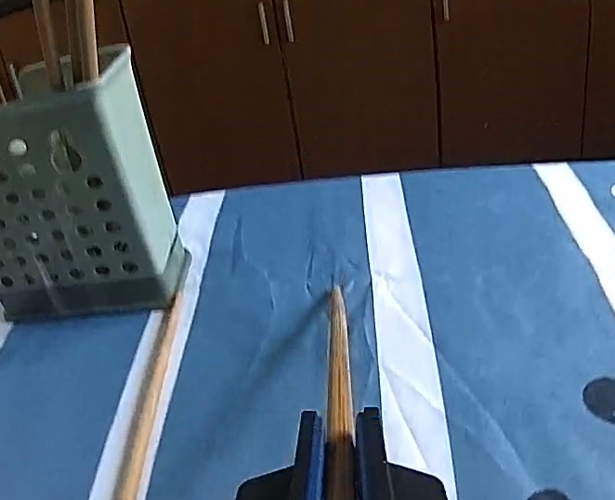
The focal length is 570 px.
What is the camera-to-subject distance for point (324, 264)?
35.0cm

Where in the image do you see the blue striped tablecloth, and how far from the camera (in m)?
(529, 332), 0.278 m

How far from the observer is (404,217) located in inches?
14.93

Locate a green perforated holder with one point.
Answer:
(55, 220)

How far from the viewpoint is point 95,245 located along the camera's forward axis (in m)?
0.318

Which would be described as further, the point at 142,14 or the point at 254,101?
the point at 254,101

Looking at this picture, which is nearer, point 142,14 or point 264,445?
point 264,445

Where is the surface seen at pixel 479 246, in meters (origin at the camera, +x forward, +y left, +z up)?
(0.343, -0.106, 0.003)

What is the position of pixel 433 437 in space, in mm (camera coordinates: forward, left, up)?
(236, -54, -81)

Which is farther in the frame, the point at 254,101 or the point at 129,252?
the point at 254,101

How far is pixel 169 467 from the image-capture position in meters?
0.243

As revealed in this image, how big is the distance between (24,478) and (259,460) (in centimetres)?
12.2

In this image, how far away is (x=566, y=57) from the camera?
1.345 meters

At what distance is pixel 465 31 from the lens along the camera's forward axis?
1.334 meters

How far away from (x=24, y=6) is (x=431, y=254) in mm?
1419

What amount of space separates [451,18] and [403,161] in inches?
16.59

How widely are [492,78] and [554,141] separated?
271 millimetres

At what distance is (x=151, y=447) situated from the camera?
0.252 m

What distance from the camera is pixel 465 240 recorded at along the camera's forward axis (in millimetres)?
351
